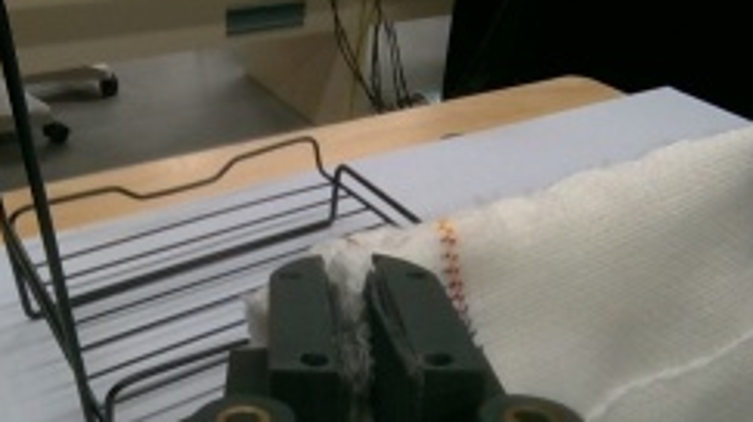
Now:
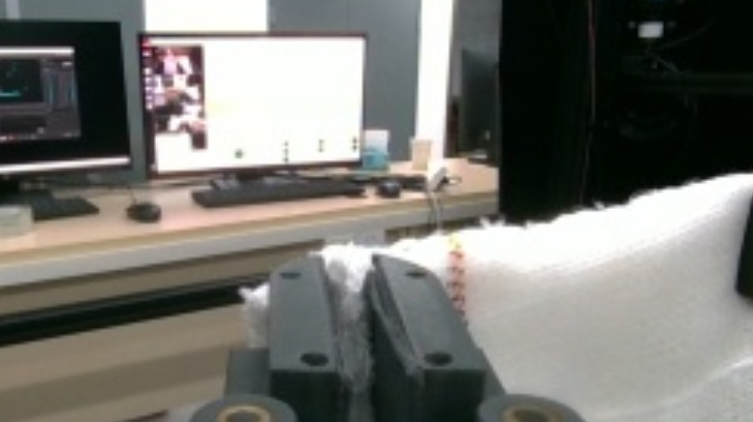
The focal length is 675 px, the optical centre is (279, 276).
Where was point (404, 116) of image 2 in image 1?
out of view
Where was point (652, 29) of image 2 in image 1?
out of view
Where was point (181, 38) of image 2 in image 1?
out of view
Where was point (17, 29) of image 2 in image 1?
out of view
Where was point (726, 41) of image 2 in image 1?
out of view
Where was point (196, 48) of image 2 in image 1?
out of view
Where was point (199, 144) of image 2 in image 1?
out of view
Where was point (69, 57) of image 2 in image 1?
out of view
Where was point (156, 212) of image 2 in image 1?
out of view
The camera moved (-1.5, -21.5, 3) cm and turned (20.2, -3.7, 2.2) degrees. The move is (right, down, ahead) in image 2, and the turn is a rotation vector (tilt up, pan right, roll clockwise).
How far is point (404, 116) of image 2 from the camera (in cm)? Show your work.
Same point in image 1: out of view, so can't triangulate
Estimated depth ≈ 474.0 cm
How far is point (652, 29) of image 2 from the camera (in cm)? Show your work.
Same point in image 1: out of view, so can't triangulate
Estimated depth ≈ 130.7 cm
